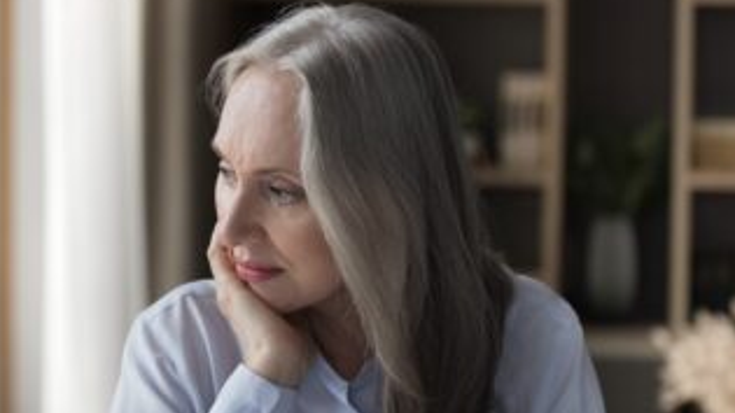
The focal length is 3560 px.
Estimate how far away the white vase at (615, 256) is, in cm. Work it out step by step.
Edges: (612, 213), (612, 312)
True span ≈ 25.9 cm
Span in pixels = 312 - 213 = 99 px
Depth = focal length × true span / span in pixels = 3560 × 25.9 / 99 = 931.4 cm
